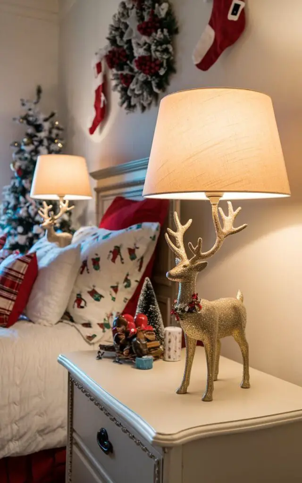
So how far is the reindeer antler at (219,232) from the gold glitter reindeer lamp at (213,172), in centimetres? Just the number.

18

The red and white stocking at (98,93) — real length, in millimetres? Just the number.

360

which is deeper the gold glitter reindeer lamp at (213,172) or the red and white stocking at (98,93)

red and white stocking

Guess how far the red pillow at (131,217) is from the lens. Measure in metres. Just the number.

2.59

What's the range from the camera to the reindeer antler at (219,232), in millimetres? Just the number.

1733

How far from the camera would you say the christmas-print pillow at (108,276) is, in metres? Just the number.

2.43

